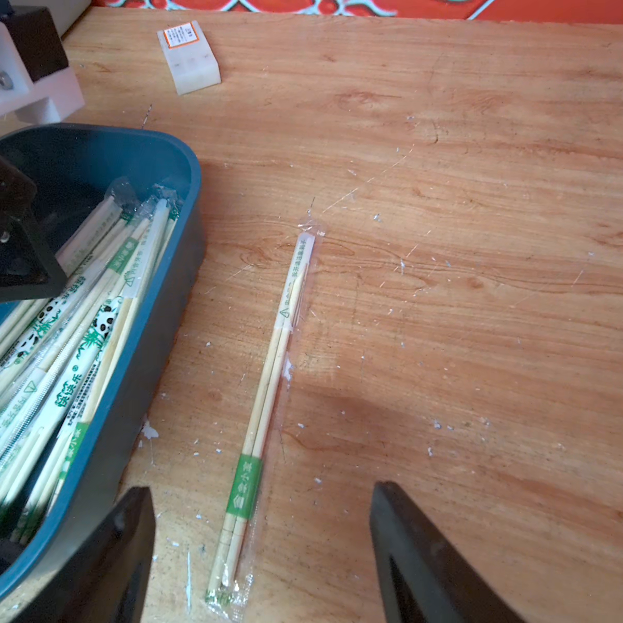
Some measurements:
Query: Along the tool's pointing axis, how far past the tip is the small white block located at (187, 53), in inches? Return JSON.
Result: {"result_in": 15.1}
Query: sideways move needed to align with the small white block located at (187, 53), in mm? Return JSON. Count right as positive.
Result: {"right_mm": -84}
